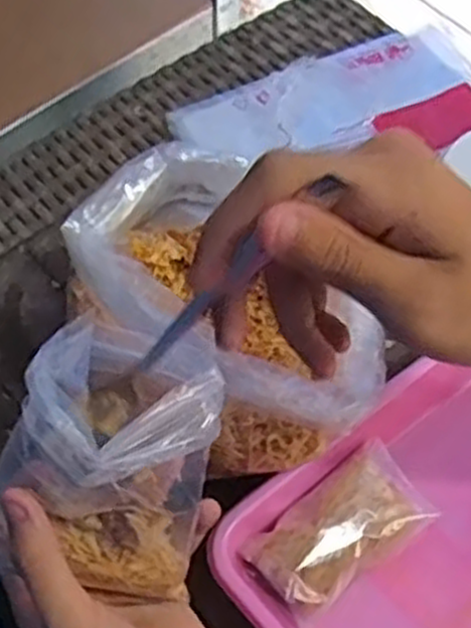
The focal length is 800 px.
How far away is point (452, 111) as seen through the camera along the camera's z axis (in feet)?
1.874

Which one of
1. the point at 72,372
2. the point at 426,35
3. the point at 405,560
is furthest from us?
the point at 426,35

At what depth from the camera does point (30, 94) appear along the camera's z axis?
81.7 centimetres

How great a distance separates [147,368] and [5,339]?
0.192 m

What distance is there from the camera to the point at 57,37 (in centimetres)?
82.9

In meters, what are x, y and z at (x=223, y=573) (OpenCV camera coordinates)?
(-0.006, 0.124, 0.367)

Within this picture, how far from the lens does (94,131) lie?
1.820ft

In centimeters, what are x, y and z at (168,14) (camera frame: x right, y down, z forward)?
(-6.5, -28.8, 83.3)

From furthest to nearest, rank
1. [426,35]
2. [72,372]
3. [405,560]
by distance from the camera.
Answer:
1. [426,35]
2. [405,560]
3. [72,372]

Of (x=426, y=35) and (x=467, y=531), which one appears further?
(x=426, y=35)

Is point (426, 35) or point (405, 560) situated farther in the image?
point (426, 35)

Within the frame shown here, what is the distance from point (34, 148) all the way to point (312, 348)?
320 mm

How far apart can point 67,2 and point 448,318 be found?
27.64 inches

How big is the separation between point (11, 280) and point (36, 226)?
0.042m

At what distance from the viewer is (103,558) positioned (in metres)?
0.324

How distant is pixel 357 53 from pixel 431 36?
6.2 centimetres

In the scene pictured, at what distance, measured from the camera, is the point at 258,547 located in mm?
382

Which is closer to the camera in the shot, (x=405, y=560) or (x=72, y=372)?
(x=72, y=372)

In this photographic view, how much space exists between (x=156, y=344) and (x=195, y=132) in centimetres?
27.0

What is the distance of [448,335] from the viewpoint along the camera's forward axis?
0.250 metres

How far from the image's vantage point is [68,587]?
0.295 metres

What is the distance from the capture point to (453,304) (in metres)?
0.247

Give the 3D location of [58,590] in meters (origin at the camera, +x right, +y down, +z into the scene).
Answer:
(-0.067, 0.105, 0.293)
